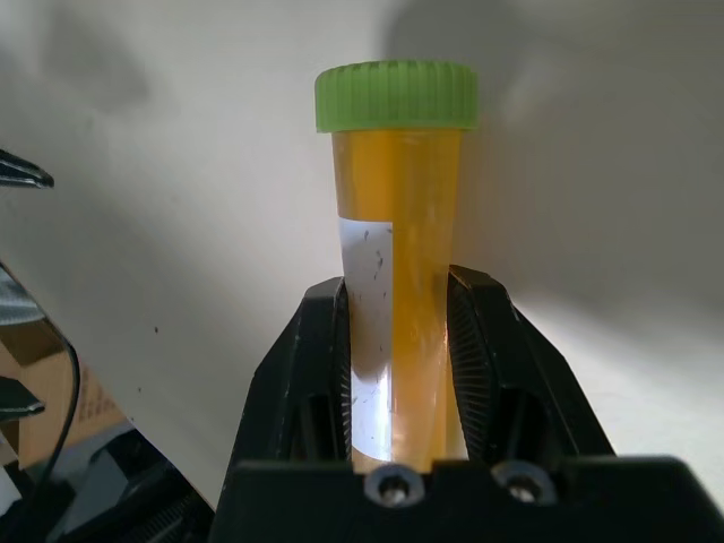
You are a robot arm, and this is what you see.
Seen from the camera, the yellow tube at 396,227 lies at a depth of 0.089m.
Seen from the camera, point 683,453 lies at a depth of 0.097m.
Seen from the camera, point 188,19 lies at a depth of 0.146m.
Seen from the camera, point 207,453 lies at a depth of 0.190m.
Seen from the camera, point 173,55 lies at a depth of 0.153m.
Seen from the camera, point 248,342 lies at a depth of 0.163m.
